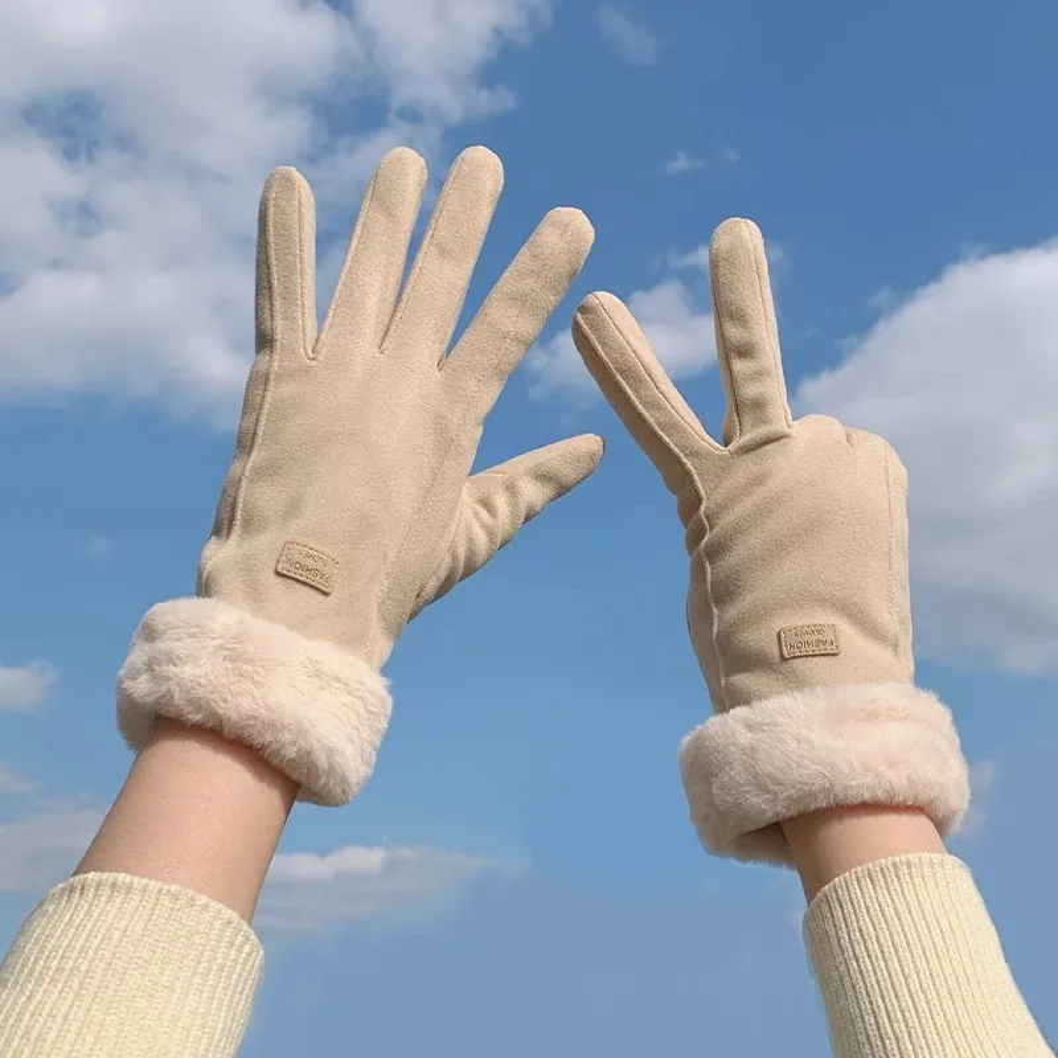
How wide do my fingers need to spread to hold the suede glove @ [356, 475]? Tell me briefly.
I'd estimate 4.4 in.
real length of the white fur cuff @ [820, 763]? Tell me briefly.
It's 3.7 in long.
length the suede glove @ [356, 475] please
Tell me briefly.
My estimate is 9.6 in.
